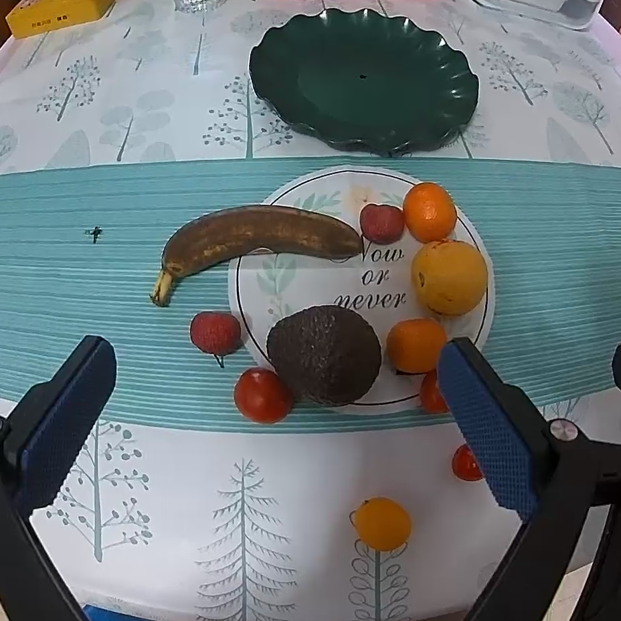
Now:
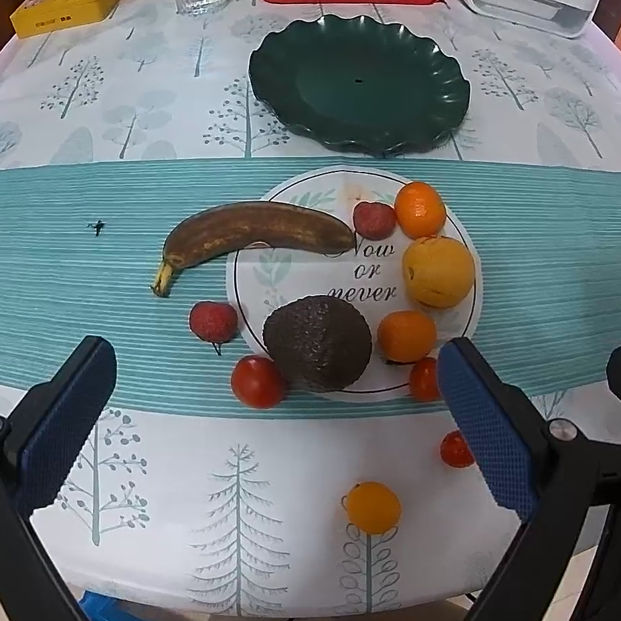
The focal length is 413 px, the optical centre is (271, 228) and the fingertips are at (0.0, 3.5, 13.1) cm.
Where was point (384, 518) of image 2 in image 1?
[394, 535]
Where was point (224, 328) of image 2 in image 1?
[227, 340]
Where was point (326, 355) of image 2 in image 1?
[333, 370]
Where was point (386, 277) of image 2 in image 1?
[395, 283]
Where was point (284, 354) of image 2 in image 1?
[289, 366]
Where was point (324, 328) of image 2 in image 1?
[331, 342]
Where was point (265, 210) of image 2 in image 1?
[268, 214]
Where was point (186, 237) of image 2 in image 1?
[186, 244]
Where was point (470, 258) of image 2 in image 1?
[482, 262]
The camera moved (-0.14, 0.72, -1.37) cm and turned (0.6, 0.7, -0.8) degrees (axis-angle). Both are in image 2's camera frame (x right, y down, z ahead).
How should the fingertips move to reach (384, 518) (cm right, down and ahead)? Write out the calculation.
In image 1: (394, 535)
Lens distortion: too large to triangulate
Depth by eye ≈ 19.4 cm
Right of the camera ≈ 6.7 cm
Down from the camera ≈ 17.3 cm
From the fingertips = (right, down, depth) − fingertips = (6.7, 17.3, 19.4) − (0.0, 3.5, 13.1) = (6.7, 13.8, 6.3) cm
Between the fingers? no
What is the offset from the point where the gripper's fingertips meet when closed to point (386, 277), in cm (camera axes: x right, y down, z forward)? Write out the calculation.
In image 1: (395, 283)
Lens distortion: small
Without the rotation = (395, 283) rotated by (-0.6, -0.7, 0.8) degrees = (389, 289)
Disparity in y = 289 − 277 = 12 px
Pixels from centre = 289 − 228 = 61 px
Depth = (focal length × move down − pixels from centre × move ahead) ÷ disparity = (413 × 0.72 − 61 × (-1.37)) ÷ 12 = (297.36 − (-83.57)) ÷ 12 = 380.93 ÷ 12 = 31.7 cm
Right of the camera ≈ 9.1 cm
Down from the camera ≈ 3.9 cm
From the fingertips = (right, down, depth) − fingertips = (9.1, 3.9, 31.7) − (0.0, 3.5, 13.1) = (9.1, 0.4, 18.6) cm
Between the fingers? no
